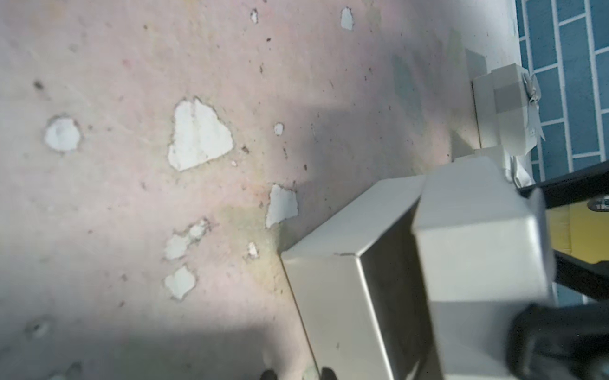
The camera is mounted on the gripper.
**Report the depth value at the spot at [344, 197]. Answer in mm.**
~131 mm

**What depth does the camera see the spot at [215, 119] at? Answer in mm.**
~89 mm

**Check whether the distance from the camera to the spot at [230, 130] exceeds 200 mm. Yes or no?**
no

